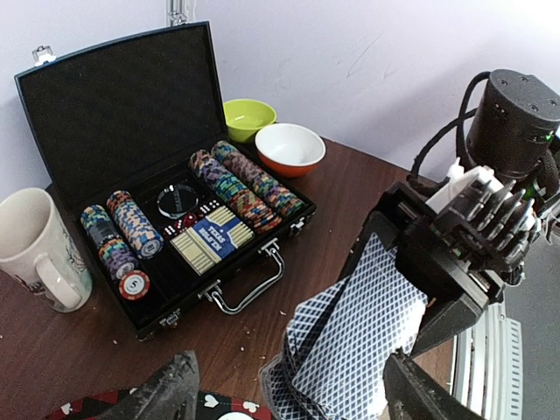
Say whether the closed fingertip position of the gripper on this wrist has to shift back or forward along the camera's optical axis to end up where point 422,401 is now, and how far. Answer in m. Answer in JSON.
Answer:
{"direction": "back", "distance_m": 0.035}

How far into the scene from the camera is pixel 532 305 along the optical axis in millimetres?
405

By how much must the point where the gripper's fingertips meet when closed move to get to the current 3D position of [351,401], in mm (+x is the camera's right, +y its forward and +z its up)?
(25, 9, -22)

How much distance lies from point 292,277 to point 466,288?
0.258 m

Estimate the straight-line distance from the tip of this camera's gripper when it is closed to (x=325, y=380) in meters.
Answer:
0.023

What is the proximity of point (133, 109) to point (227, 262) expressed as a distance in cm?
25.6

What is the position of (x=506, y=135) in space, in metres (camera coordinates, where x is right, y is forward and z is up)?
(0.133, 0.141, 0.051)

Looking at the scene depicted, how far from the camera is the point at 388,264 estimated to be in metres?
0.142

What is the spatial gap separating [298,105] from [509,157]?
0.548 meters

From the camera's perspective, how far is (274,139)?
0.502m

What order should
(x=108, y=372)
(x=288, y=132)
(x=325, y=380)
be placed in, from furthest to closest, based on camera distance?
1. (x=288, y=132)
2. (x=108, y=372)
3. (x=325, y=380)

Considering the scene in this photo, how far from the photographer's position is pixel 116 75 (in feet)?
1.055

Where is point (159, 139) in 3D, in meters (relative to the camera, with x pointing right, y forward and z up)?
(-0.198, 0.413, 0.122)

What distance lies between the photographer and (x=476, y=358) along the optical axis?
1.099ft

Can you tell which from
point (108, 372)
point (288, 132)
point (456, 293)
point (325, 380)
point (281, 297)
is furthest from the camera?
point (288, 132)

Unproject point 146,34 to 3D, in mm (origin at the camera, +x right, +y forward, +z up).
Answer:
(-198, 323, 256)

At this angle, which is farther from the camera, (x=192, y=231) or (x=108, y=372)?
(x=192, y=231)

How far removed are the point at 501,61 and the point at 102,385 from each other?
0.787 meters

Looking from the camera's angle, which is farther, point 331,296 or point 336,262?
point 336,262

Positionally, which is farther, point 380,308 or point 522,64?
point 522,64

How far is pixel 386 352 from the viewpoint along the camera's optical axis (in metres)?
0.115

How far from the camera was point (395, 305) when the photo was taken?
128 millimetres

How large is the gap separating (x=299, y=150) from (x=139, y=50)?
1.027 ft

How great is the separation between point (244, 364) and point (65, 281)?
20.5 cm

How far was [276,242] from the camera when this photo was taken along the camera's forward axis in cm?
38.5

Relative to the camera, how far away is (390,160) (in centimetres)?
64.3

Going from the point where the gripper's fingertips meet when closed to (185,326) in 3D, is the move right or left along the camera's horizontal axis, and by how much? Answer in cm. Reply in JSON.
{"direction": "left", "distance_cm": 12.0}
